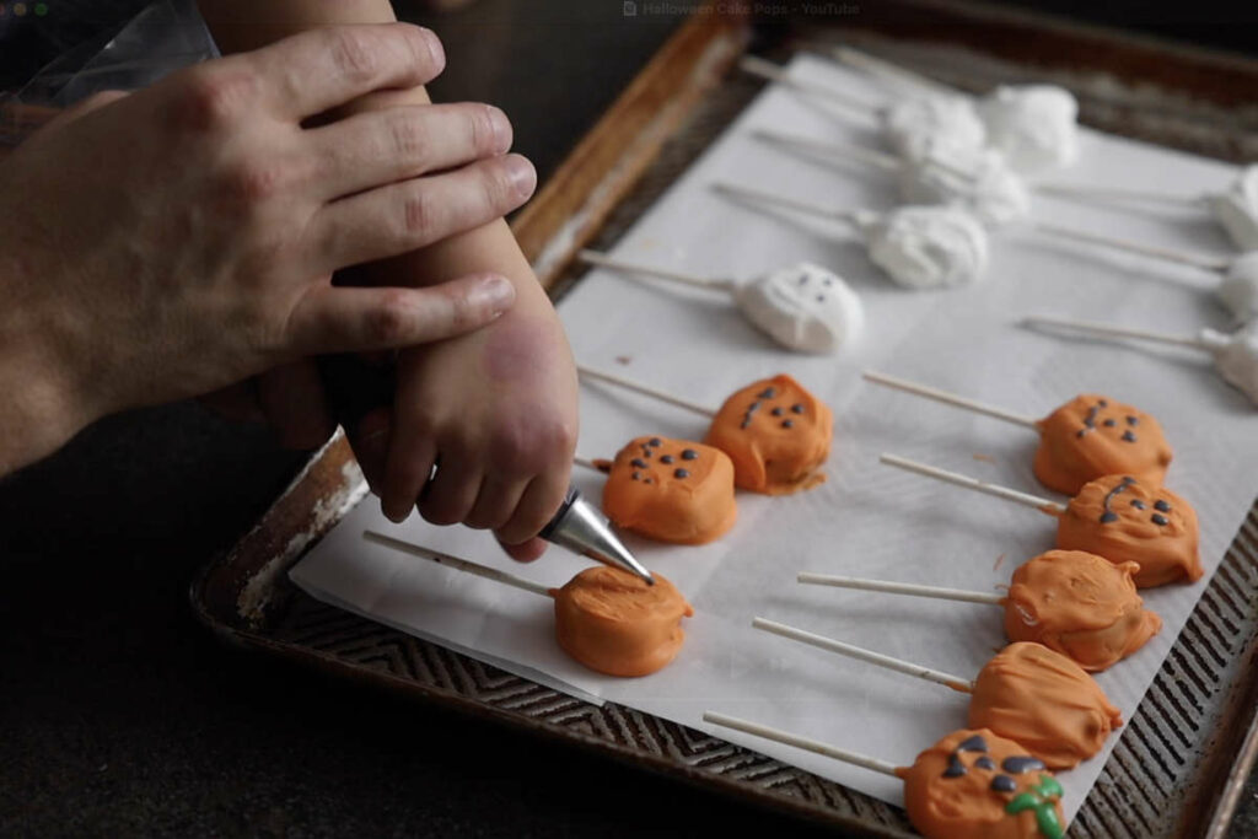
What's the camera's distance to the orange cake pop at x=1073, y=436 in centimeters? Just the number. Answer: 70.1
Need depth of the spot at x=28, y=516 from the camera. In centimeters, please. Just the number. Answer: 70.7
Seen from the camera, which is farther off, the pumpkin cake pop at x=1010, y=695 or the white cake pop at x=802, y=308? Answer: white cake pop
